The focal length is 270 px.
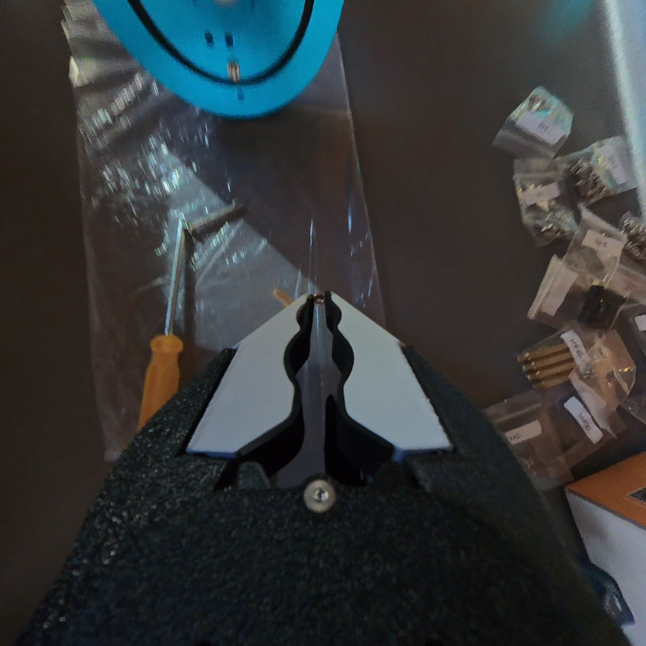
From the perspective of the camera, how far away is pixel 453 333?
7.01 inches

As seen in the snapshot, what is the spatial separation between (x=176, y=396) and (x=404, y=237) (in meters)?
0.163

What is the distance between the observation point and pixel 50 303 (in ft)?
0.528

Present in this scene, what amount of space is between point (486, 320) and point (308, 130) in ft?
0.577

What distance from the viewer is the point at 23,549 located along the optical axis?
147 mm

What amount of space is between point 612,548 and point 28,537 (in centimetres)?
31.9

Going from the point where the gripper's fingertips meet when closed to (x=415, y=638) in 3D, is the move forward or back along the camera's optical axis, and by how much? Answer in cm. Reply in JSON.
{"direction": "back", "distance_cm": 11.6}

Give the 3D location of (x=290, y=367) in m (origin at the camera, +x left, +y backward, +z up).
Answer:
(0.011, -0.087, -0.014)

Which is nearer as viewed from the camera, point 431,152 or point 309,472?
point 309,472

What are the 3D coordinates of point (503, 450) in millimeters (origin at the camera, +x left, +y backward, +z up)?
(-42, -63, -30)

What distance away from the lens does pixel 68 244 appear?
165 millimetres

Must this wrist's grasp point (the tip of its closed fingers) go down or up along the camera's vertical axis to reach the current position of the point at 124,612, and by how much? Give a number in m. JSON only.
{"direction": "down", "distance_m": 0.057}

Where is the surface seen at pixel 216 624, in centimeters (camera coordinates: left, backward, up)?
(1.5, -3.8, -4.2)

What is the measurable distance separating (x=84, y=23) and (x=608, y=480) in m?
0.438

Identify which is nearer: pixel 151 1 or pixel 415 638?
pixel 415 638

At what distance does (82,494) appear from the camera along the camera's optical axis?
0.498 ft

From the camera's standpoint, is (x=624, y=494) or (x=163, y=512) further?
(x=624, y=494)

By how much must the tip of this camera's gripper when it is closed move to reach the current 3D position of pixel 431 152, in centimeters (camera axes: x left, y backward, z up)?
(-7.7, -3.7, 10.4)

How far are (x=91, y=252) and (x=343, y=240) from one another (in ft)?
0.510

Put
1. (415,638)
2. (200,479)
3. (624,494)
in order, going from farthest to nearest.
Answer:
(624,494) → (200,479) → (415,638)

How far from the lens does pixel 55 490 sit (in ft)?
0.495

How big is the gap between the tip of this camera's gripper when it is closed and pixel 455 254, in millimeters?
101

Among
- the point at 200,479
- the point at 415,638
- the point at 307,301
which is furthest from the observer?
the point at 307,301

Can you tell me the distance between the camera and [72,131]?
0.171 metres

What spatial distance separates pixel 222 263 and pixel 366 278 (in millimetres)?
92

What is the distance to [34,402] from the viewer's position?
0.155 metres

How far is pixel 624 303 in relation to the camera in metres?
0.183
